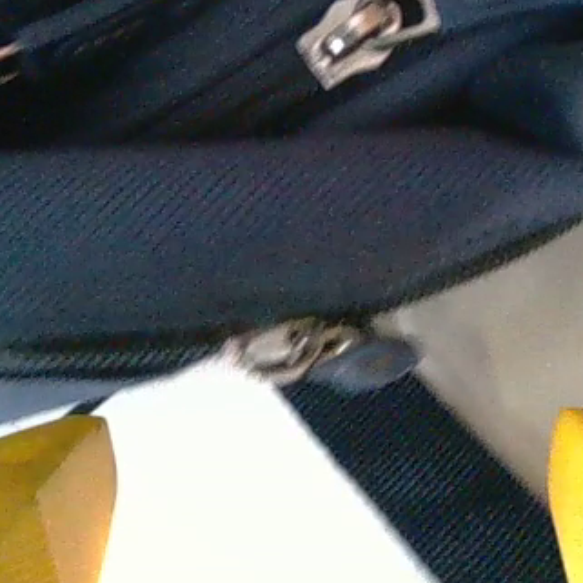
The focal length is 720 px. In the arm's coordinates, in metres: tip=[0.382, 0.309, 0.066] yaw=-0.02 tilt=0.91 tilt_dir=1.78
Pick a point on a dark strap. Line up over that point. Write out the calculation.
Dark strap: at (429, 496)
Spot straight below the gripper: (402, 465)
Gap right in the image ≈ 0.004 m
Gap up in the image ≈ -0.006 m
Image right, in the arm's axes = (cos(yaw), sin(yaw)) = (cos(-0.02), sin(-0.02)) = (1.000, -0.020)
Image up, in the arm's axes = (-sin(yaw), cos(yaw)) = (0.020, 1.000)
Move = gap right * image right + gap up * image up = 0.004 * (1.000, -0.020) + (-0.006) * (0.020, 1.000) = (0.004, -0.006) m
Goal = tip + move = (0.382, 0.309) + (0.004, -0.006) = (0.386, 0.303) m
Distance to move = sqrt(0.004^2 + (-0.006)^2) = 0.007 m
Lined up already (within 0.02 m)? 0.007 < 0.02, so yes
